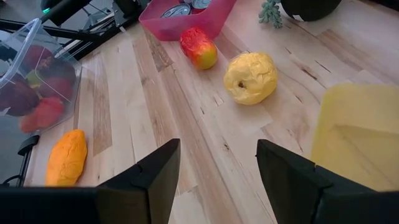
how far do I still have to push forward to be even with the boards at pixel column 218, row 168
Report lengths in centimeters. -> 13.2 cm
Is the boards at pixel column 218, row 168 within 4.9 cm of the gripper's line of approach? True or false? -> false
